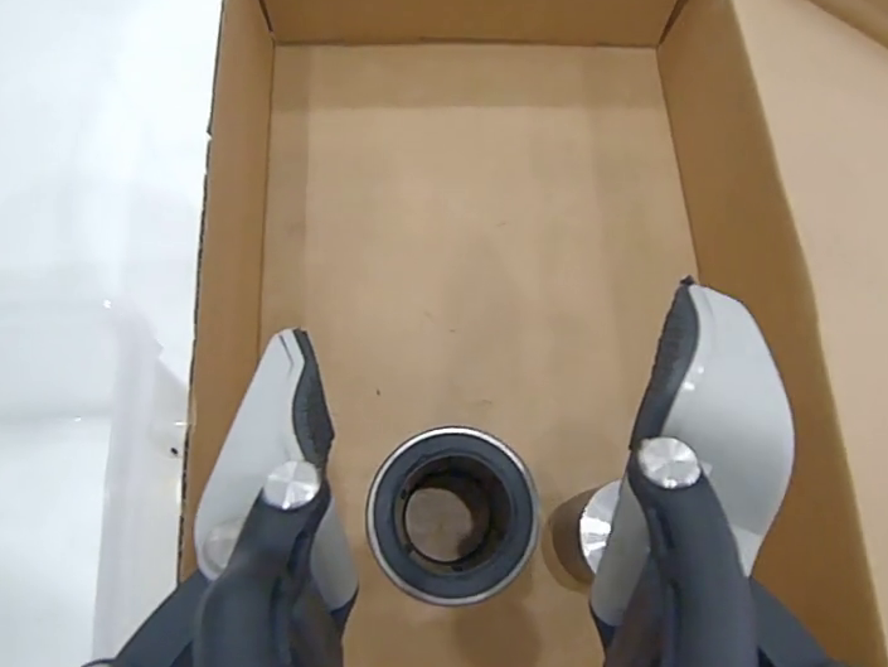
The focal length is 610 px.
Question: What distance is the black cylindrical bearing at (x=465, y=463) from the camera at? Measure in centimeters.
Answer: 19.3 centimeters

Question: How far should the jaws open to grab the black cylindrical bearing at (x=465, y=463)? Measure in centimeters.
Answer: 5.1 centimeters

